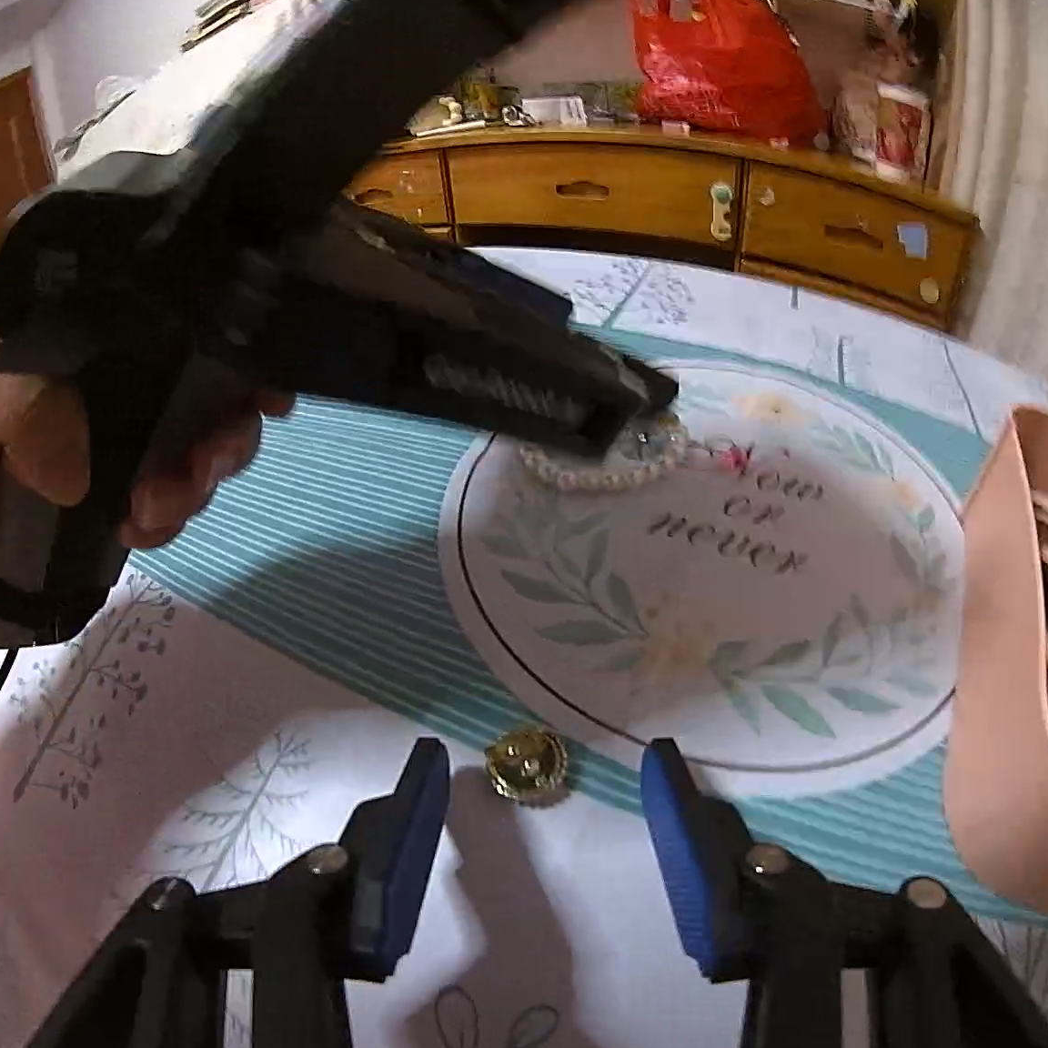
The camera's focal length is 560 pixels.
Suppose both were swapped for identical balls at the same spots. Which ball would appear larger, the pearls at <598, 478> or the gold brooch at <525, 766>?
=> The gold brooch.
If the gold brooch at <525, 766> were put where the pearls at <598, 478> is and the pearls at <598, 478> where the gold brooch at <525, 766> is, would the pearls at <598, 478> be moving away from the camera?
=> No.
